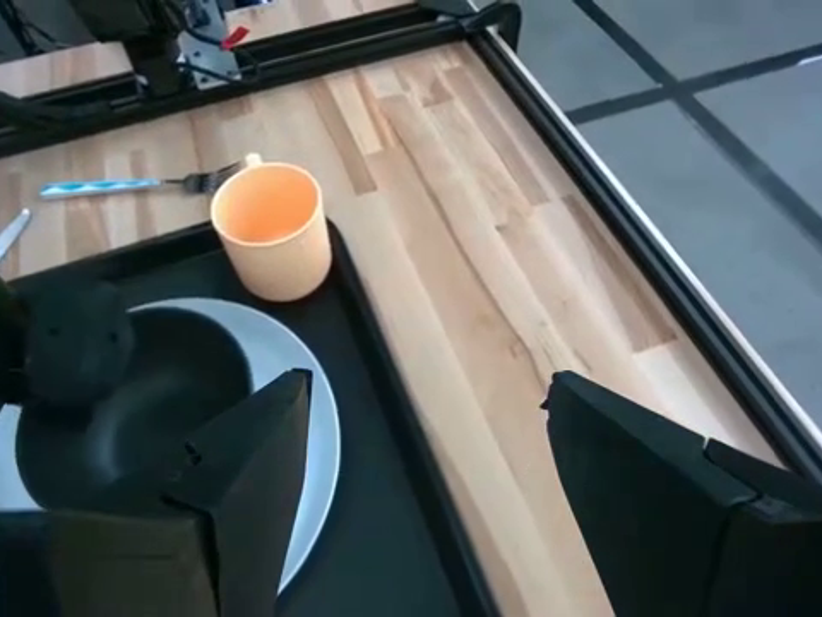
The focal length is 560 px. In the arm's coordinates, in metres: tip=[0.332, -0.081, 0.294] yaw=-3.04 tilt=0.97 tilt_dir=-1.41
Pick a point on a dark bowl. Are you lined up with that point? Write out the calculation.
Dark bowl: pixel (168, 420)
Going straight down, the gripper lands at: (447, 602)
Error right in the picture ≈ -0.204 m
Error up in the picture ≈ 0.123 m
Picture right, in the arm's axes = (cos(yaw), sin(yaw)) = (cos(-3.04), sin(-3.04)) = (-0.995, -0.101)
Picture up, in the arm's axes = (-sin(yaw), cos(yaw)) = (0.101, -0.995)
Move = error right × picture right + error up × picture up = -0.204 × (-0.995, -0.101) + 0.123 × (0.101, -0.995) = (0.215, -0.102) m
Goal = tip + move = (0.332, -0.081) + (0.215, -0.102) = (0.547, -0.183) m
Distance to move = √(0.215² + (-0.102)²) = 0.238 m
Lined up (within 0.02 m)? 0.238 ≥ 0.02, so no
